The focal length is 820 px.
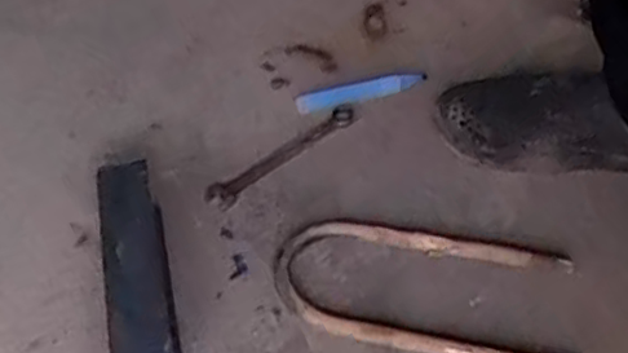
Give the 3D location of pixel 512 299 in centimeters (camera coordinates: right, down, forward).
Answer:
(15.2, 9.4, 64.0)

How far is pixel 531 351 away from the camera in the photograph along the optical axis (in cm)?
60.8

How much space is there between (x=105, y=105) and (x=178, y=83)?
0.08 meters

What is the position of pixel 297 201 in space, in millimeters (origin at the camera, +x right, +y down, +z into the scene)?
(-14, 21, 702)

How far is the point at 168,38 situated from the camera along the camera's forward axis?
840mm

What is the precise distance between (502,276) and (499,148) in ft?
0.40

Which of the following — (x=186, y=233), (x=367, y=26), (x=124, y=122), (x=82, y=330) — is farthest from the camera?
(x=367, y=26)

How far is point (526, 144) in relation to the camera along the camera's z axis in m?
0.71

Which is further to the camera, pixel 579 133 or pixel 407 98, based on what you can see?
pixel 407 98

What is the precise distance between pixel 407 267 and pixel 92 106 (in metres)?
0.33

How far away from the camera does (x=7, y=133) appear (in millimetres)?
707

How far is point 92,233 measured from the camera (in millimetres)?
659

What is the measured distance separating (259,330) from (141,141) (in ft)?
0.74

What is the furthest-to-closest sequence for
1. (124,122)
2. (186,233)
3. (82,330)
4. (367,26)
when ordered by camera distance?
(367,26) → (124,122) → (186,233) → (82,330)

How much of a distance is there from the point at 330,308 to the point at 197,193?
0.16m

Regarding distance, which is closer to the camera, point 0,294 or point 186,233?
point 0,294

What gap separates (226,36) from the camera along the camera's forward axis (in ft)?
2.80

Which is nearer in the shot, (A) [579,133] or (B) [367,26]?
(A) [579,133]

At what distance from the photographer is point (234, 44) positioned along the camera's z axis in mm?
851

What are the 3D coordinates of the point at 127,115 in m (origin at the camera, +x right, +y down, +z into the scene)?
(-0.175, -0.057, 0.759)

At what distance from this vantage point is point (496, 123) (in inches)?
28.43

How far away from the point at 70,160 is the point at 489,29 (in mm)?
471

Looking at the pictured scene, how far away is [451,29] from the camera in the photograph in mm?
896
